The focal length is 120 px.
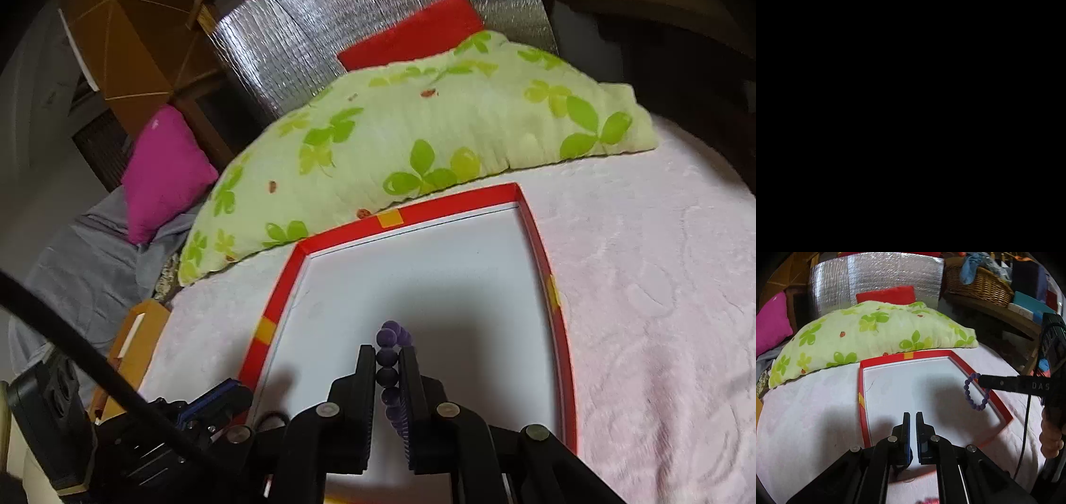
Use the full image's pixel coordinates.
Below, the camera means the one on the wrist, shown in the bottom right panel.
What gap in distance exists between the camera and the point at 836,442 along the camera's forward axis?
15.4 cm

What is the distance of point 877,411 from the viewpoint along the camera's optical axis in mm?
201

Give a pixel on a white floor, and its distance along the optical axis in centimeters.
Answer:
(940,376), 28.3 centimeters

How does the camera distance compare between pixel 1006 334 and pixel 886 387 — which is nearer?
pixel 886 387

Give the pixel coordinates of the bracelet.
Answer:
(968, 392)

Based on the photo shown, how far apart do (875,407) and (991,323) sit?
1016 millimetres

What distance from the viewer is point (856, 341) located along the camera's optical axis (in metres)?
0.296

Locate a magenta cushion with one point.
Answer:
[769, 321]

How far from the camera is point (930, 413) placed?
20.6 cm

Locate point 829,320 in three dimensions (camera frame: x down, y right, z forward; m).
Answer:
(-0.217, -0.274, 0.288)

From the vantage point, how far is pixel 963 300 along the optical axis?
22.51 inches

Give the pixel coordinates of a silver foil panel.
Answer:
(875, 280)

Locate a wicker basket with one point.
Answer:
(978, 285)

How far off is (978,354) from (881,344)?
0.388 metres

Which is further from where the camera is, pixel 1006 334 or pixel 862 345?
pixel 1006 334

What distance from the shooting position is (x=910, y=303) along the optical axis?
699mm

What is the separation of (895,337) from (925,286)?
0.707m

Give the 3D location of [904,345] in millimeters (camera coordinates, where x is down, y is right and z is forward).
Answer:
(-121, -18, 348)

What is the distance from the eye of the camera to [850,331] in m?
0.289

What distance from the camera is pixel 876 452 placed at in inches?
2.54

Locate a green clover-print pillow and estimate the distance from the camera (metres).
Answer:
[872, 331], 0.310 metres

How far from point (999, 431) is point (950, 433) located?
0.118 m

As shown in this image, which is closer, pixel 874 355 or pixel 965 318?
pixel 874 355
